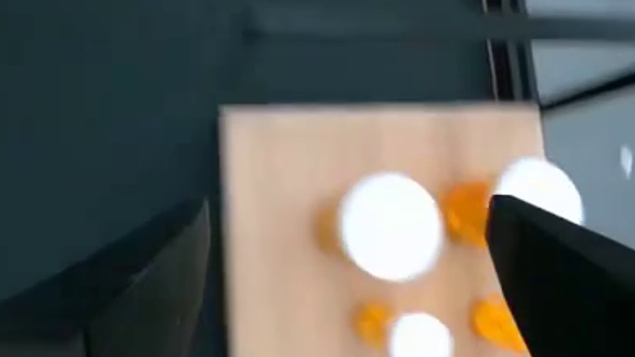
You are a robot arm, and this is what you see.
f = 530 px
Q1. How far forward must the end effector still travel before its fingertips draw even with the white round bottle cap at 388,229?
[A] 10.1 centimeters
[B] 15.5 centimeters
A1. [A] 10.1 centimeters

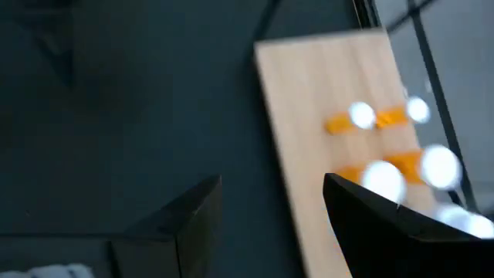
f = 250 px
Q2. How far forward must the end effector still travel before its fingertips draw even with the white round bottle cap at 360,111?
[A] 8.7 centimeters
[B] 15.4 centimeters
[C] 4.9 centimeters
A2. [B] 15.4 centimeters

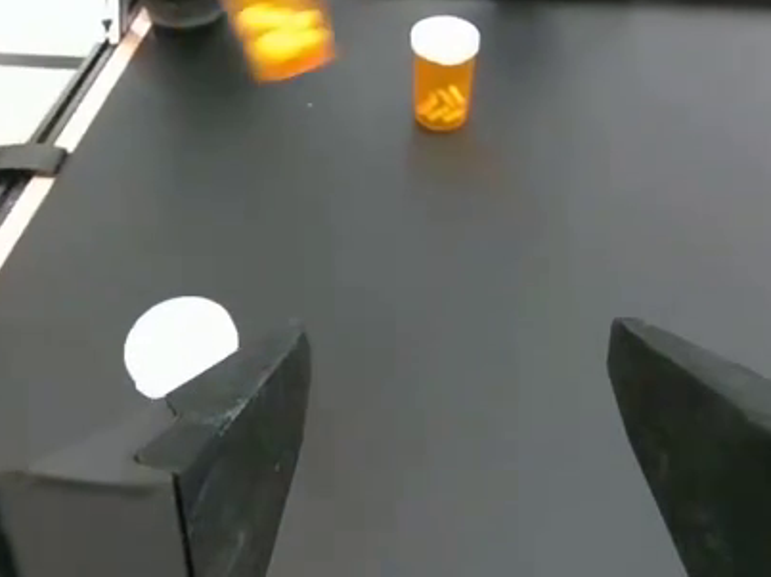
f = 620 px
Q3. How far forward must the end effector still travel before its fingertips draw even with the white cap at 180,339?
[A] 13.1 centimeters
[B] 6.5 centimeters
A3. [A] 13.1 centimeters

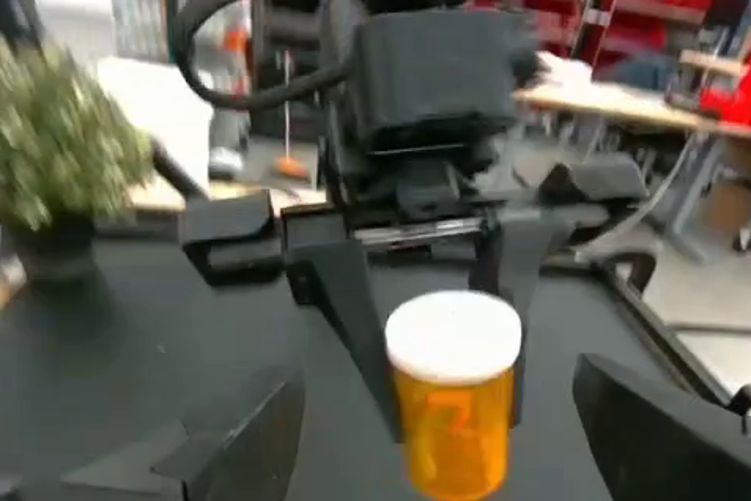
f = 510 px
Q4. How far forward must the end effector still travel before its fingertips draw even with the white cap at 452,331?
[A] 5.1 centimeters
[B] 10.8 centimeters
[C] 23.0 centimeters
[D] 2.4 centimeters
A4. [A] 5.1 centimeters

